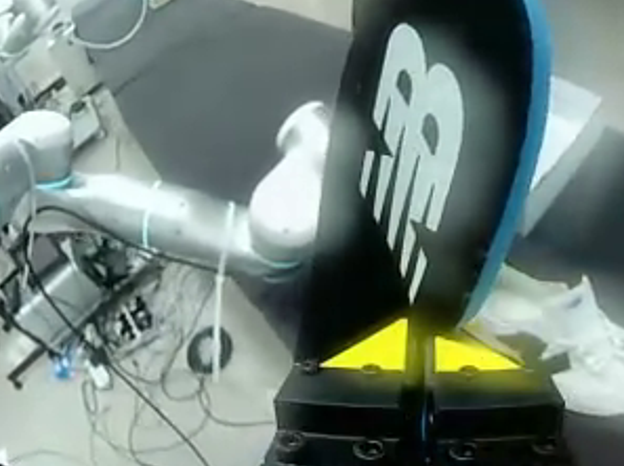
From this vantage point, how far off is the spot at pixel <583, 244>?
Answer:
2.0 ft
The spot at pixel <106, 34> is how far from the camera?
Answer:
7.2 ft
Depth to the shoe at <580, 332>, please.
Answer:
1.5 ft
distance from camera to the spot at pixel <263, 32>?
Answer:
4.7 ft
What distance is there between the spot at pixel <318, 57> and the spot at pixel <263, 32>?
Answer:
1.2 ft
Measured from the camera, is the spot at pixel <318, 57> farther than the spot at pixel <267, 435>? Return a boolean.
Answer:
false
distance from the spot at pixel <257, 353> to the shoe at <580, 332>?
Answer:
4.3 ft
